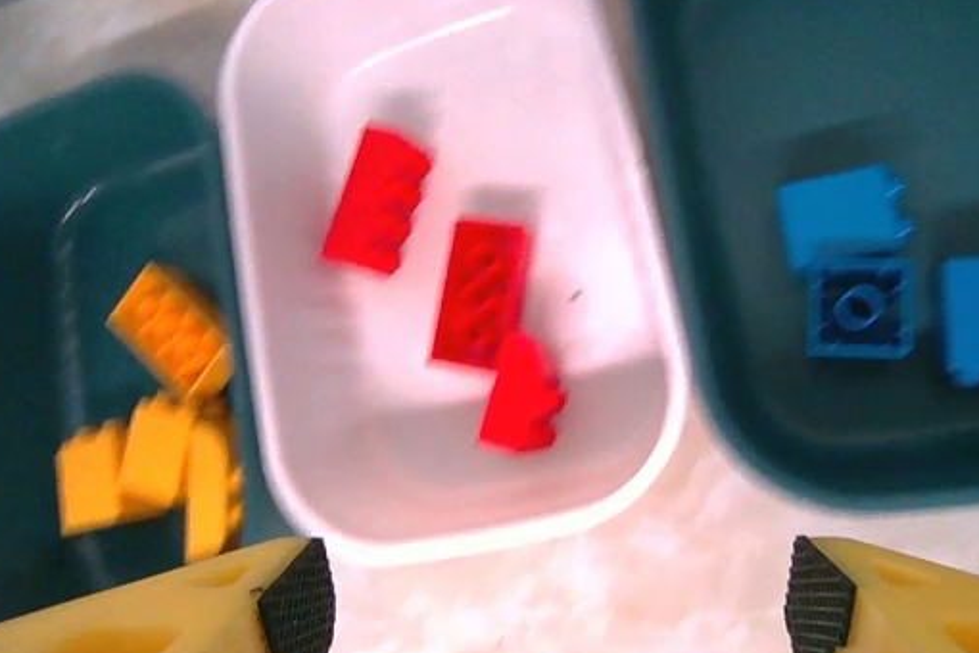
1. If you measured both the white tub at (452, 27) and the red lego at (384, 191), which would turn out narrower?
The red lego.
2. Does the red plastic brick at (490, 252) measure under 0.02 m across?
No.
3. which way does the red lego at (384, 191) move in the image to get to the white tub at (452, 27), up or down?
Up.
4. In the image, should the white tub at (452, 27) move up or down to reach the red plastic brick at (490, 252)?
Down.
